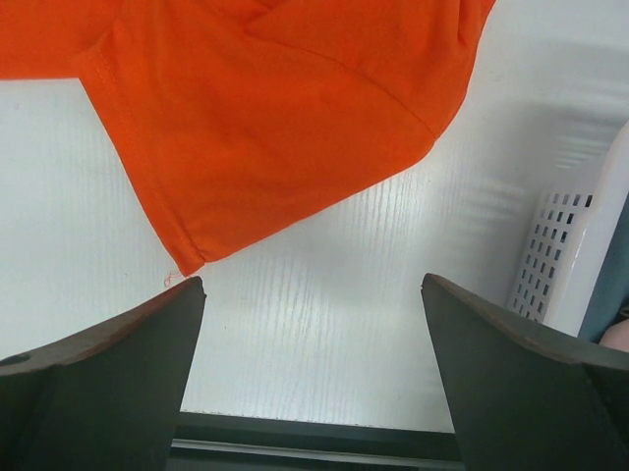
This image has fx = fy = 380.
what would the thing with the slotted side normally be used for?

it's normally used for holding or carrying things like laundry.

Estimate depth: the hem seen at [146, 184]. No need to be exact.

approx. 25 centimetres

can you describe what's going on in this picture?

a bright orange piece of fabric is spread over part of a white surface, with the two dark gripper fingers reaching in from the bottom corners. on the right there's part of a white plastic basket with slots in its side, and a bit of something blue and something pinkish shows inside it.

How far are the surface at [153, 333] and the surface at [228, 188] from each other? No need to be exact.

approx. 16 centimetres

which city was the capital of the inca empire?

cusco

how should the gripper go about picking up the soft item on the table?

pinch it gently by a corner or edge and lift slowly so it doesn't bunch up or drag.

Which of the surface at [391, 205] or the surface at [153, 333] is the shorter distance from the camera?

the surface at [153, 333]

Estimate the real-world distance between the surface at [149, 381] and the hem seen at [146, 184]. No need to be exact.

approx. 18 centimetres

